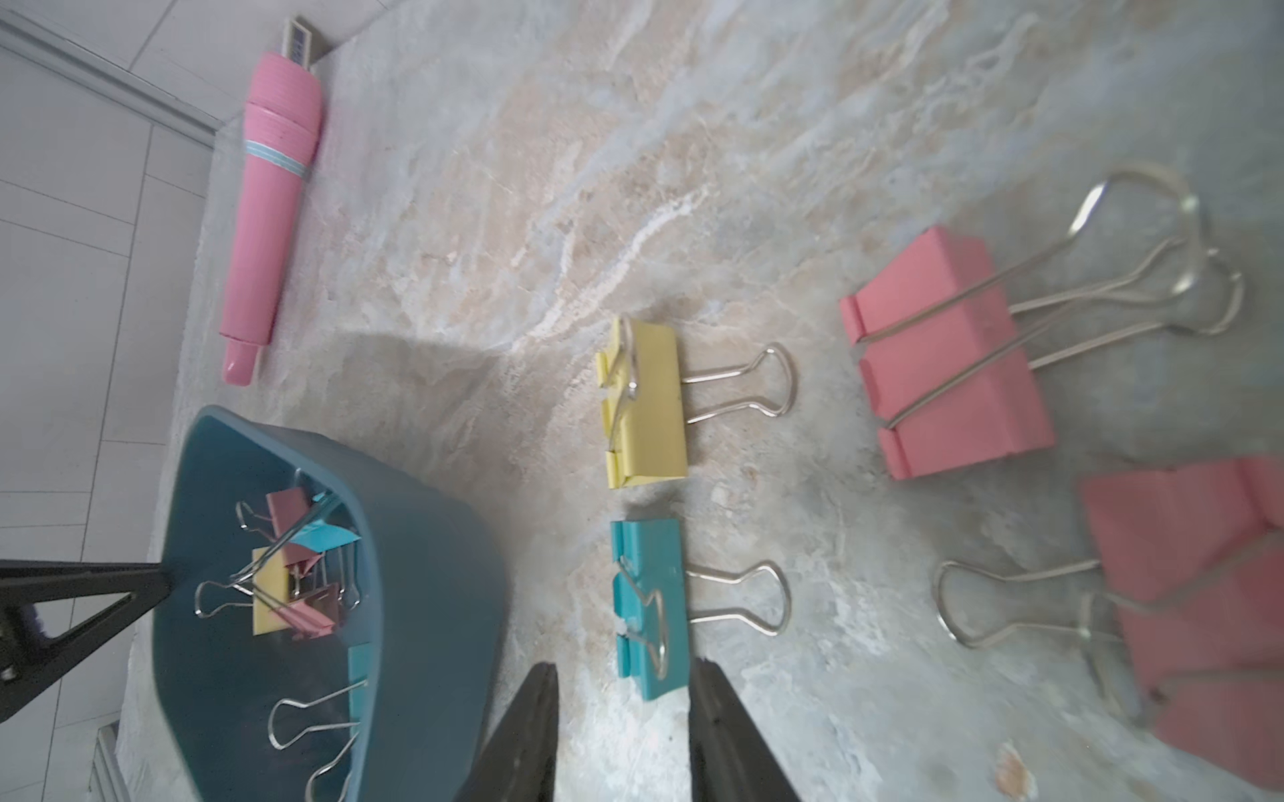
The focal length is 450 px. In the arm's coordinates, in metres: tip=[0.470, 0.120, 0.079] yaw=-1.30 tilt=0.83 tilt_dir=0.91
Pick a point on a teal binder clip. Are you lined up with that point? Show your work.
Teal binder clip: pixel (653, 644)
Where the gripper would land if lowered straight down: (731, 622)
Error right in the picture ~ -0.019 m
Error up in the picture ~ -0.005 m
Picture right, in the arm's axes = (cos(yaw), sin(yaw)) = (cos(-1.30), sin(-1.30)) = (0.267, -0.964)
Picture up, in the arm's axes = (-sin(yaw), cos(yaw)) = (0.964, 0.267)
Move = error right * picture right + error up * picture up = -0.019 * (0.267, -0.964) + (-0.005) * (0.964, 0.267) = (-0.010, 0.017) m
New position = tip + move = (0.470, 0.120) + (-0.010, 0.017) = (0.460, 0.137) m
Distance to move = sqrt((-0.010)**2 + 0.017**2) = 0.01972 m
Lined up (within 0.02 m)? 0.01972 < 0.02, so yes
